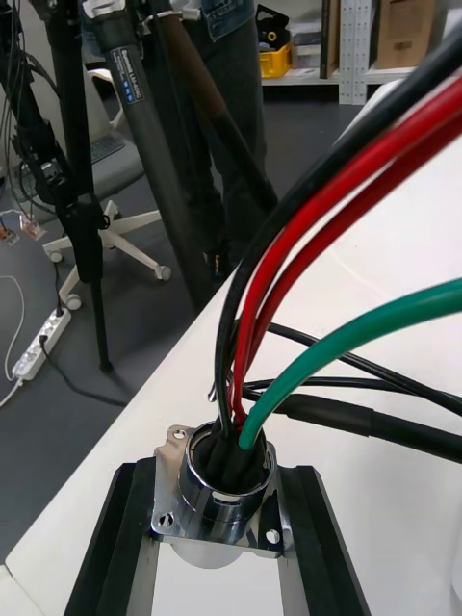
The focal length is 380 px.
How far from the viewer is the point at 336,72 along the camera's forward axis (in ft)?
7.313

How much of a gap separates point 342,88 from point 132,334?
1.946 meters

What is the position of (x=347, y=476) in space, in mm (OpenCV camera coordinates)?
(82, 116, 255)

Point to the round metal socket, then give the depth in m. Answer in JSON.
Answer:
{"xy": [213, 491], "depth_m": 0.087}

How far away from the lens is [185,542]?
8.6cm

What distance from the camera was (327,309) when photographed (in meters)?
0.361

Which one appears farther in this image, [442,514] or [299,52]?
[299,52]

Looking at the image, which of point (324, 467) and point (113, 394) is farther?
point (113, 394)

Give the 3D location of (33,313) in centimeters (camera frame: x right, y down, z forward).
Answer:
(-81.1, 2.8, 156.7)

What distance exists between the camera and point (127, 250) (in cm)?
152.2

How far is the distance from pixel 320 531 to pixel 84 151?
2.015 ft

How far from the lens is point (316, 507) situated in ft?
0.285

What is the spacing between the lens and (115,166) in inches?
50.56

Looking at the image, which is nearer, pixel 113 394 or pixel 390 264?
pixel 390 264

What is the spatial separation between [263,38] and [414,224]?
2542 millimetres

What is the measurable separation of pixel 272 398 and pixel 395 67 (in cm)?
259.3

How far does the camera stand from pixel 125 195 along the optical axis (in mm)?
2021

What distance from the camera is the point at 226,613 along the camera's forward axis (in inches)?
8.60
